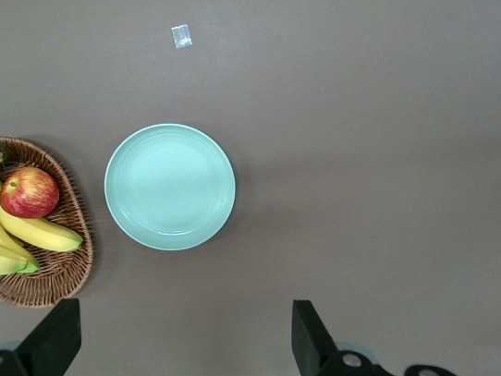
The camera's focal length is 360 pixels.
Would 'it's to the left of the red apple seen at 29,195' be a correct hint for locating the small pale scrap seen at 181,33 in this photo? -> No.
Which one, the red apple seen at 29,195 or the small pale scrap seen at 181,33, is not the leftmost of the two? -> The small pale scrap.
Would swinging the camera left bring the pale green plate seen at 168,179 closer to the middle of the image? -> Yes.
